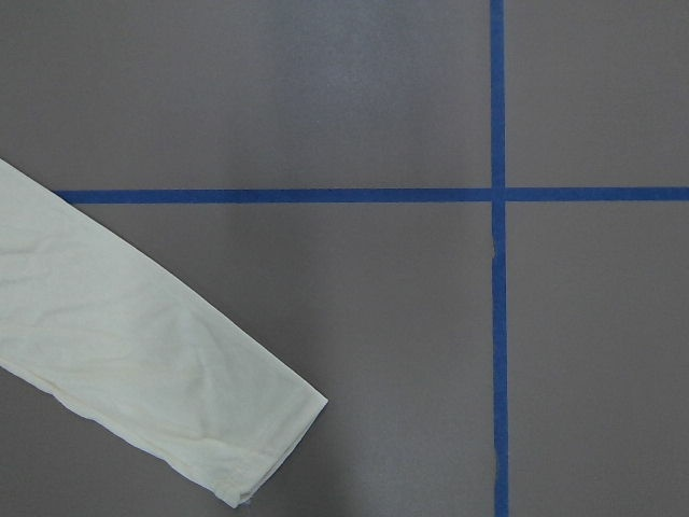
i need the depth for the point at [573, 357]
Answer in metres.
0.353 m
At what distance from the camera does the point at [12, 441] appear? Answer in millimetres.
357 mm
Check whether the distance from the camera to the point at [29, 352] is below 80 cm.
Yes
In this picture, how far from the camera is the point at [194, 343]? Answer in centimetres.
35.5 cm
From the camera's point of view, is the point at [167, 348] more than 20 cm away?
Yes
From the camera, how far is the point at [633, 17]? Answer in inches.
14.2 in
